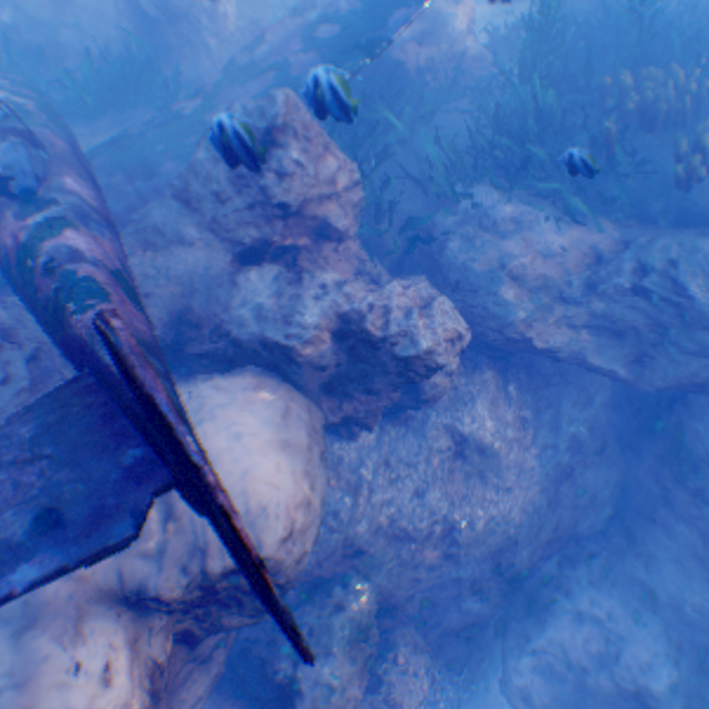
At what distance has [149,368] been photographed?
319cm

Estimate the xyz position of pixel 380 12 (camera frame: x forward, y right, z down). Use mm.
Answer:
(10177, 394, -4729)

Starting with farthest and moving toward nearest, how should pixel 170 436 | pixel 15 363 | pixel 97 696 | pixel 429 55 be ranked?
pixel 429 55 > pixel 15 363 > pixel 97 696 > pixel 170 436

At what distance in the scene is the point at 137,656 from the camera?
19.2 feet

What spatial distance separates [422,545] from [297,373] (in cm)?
319

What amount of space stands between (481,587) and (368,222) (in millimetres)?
5250

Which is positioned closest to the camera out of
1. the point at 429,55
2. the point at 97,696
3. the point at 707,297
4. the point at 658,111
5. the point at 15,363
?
the point at 97,696

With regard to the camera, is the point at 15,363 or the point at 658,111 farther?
the point at 658,111

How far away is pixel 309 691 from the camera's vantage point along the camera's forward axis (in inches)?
300

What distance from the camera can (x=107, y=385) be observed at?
17.3 feet

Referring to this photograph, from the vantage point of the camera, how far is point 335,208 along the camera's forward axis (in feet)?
27.0

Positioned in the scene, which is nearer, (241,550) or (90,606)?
(241,550)

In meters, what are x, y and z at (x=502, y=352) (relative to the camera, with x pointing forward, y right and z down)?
(9.64, 1.97, -0.05)

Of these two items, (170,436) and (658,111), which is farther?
(658,111)

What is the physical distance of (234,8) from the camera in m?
13.1

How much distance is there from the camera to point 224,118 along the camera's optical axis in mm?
6536

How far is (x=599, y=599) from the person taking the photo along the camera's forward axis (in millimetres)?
11895

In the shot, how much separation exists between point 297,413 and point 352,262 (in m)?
2.95

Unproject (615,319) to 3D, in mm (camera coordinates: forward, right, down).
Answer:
(9209, 3355, -460)

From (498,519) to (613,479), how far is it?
7.86 ft

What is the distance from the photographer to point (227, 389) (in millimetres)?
7121

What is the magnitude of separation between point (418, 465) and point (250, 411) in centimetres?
307

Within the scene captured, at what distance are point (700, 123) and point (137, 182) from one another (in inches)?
300
